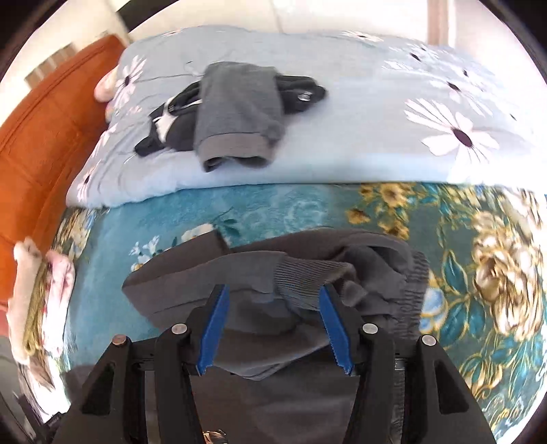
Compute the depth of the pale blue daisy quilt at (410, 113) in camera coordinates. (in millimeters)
Its depth is about 259 mm.
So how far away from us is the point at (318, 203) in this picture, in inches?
11.3 in from the camera.
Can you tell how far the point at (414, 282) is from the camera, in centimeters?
Approximately 16.9 cm.
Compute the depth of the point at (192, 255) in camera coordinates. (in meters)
It's about 0.240 m away.
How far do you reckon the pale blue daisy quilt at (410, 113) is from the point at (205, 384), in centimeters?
~50.2 cm
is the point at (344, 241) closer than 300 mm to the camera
yes
